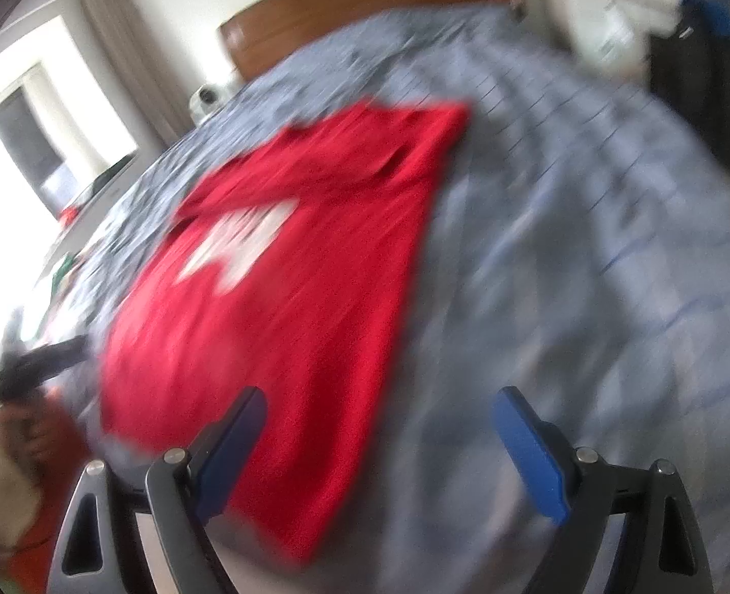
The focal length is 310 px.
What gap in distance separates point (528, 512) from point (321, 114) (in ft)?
1.80

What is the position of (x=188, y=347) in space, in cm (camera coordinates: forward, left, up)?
(21.1, 13.5, -3.8)

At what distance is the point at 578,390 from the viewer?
0.12 meters

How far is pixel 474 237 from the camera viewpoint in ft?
0.64

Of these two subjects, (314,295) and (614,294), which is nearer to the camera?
(614,294)

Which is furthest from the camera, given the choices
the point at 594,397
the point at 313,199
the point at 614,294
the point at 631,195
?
the point at 313,199

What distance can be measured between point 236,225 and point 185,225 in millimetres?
126

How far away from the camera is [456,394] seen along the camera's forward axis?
5.36 inches

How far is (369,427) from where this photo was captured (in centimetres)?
14.1

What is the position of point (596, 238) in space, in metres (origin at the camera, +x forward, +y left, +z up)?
(0.160, -0.148, 0.038)

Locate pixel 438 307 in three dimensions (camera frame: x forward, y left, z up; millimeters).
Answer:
(169, -40, -6)

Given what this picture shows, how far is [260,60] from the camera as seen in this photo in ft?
4.69

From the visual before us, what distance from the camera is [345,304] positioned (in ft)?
0.61

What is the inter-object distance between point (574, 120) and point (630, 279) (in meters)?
0.22

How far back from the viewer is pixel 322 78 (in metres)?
0.80

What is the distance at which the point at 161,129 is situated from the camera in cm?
175.8

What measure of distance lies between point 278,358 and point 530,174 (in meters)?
0.23

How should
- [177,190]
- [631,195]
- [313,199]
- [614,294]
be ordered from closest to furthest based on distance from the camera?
[614,294], [631,195], [313,199], [177,190]

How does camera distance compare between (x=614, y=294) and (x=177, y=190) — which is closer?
(x=614, y=294)

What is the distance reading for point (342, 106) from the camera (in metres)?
0.45

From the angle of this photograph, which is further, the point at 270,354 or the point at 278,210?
the point at 278,210

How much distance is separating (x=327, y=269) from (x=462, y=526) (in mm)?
170

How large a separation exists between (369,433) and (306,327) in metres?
0.07
